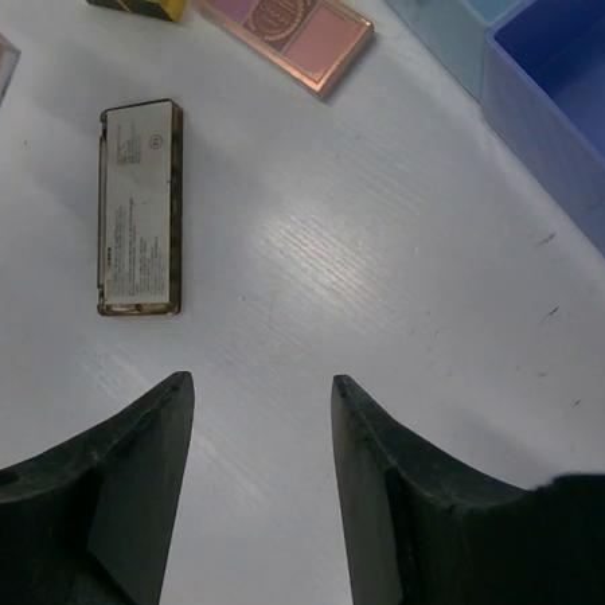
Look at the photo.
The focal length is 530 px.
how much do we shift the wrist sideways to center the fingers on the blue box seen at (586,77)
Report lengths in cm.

15.1 centimeters right.

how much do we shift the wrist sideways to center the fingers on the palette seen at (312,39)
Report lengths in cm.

2.2 centimeters right.

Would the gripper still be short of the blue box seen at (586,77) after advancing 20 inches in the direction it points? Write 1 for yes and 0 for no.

0

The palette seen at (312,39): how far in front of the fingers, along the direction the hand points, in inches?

8.8 inches.

